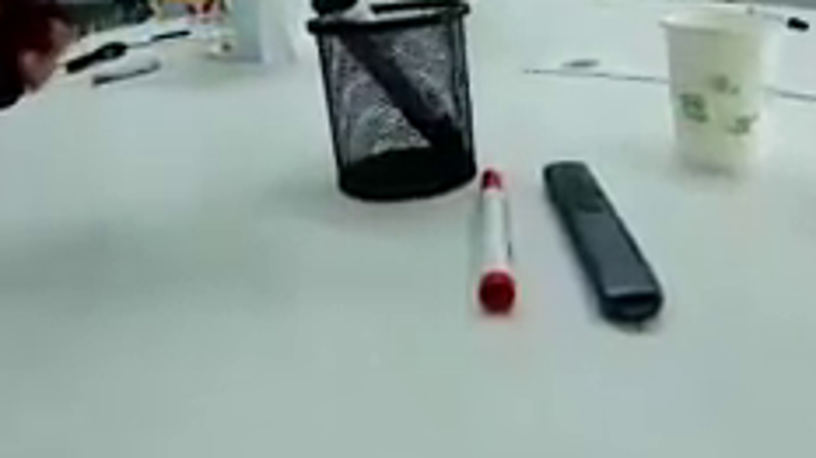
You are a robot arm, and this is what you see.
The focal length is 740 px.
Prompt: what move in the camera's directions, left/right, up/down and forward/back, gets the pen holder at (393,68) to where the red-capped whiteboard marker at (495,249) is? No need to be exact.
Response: Right by 4 centimetres, down by 9 centimetres, back by 6 centimetres.

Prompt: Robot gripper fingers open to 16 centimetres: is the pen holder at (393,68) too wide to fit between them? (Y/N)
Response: N.

